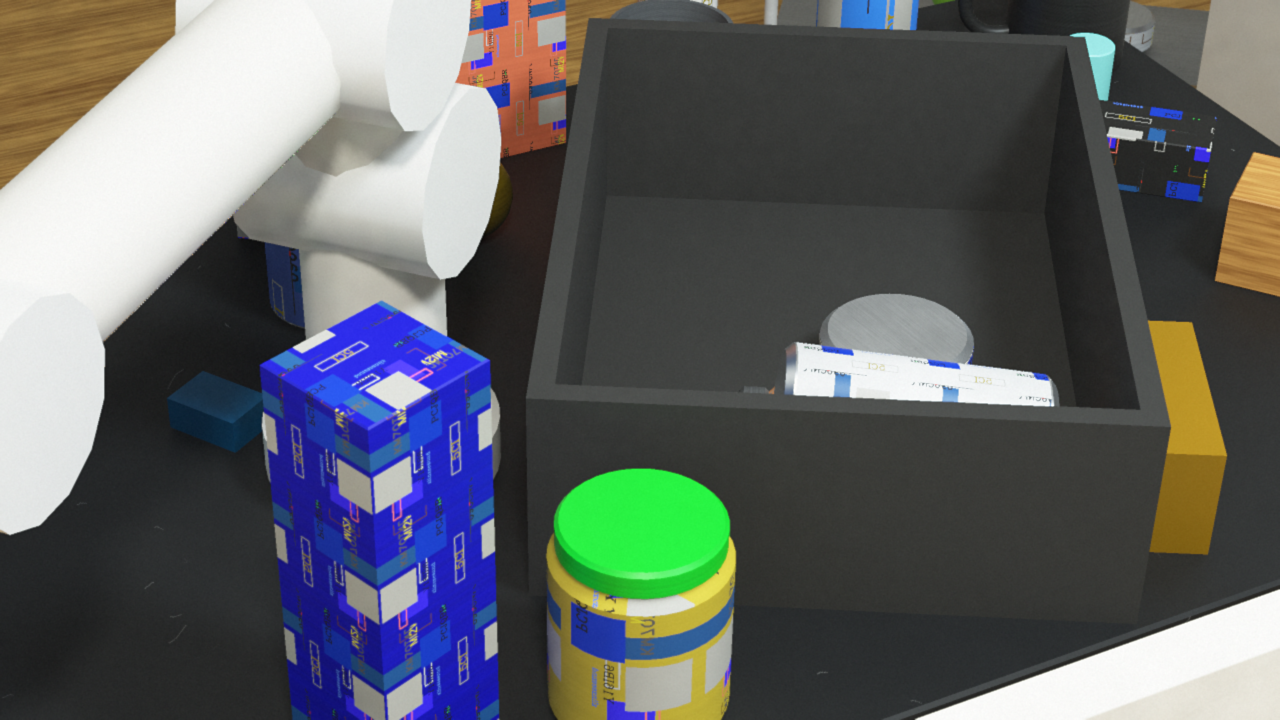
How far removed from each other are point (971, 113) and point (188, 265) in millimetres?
484

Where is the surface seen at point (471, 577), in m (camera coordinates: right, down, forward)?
(-0.072, 0.094, 1.015)

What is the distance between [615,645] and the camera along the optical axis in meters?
1.038

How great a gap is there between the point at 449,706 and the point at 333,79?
0.281 metres

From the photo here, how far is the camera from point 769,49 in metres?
1.426

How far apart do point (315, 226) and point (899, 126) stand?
1.494 ft

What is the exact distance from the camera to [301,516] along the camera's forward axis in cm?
98.7

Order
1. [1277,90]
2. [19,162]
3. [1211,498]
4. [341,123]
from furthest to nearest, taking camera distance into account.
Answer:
[19,162]
[1277,90]
[1211,498]
[341,123]

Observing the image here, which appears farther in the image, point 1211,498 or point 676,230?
point 676,230

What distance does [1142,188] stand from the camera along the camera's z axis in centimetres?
150.5

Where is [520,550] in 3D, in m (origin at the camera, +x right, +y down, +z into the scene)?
(-0.061, 0.097, 1.202)

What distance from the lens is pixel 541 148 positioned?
154.3 centimetres

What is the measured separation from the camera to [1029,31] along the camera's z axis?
162.4cm

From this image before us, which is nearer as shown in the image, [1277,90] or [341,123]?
[341,123]

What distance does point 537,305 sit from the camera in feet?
4.559

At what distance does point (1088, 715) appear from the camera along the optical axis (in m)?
0.648

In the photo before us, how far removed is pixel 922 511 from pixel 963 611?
0.217 feet
